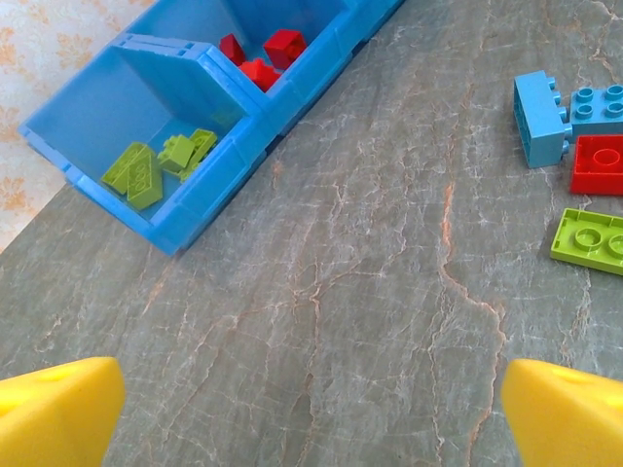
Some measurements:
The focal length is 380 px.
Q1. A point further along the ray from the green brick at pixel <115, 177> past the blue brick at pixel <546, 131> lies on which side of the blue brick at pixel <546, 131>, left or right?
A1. Right.

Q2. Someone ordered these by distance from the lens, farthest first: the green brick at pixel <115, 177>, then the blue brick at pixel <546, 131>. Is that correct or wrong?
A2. Correct.

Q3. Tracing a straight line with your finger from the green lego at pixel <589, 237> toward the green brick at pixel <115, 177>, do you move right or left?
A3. Left.

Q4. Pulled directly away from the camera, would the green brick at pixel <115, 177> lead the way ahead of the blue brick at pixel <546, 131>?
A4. Yes.

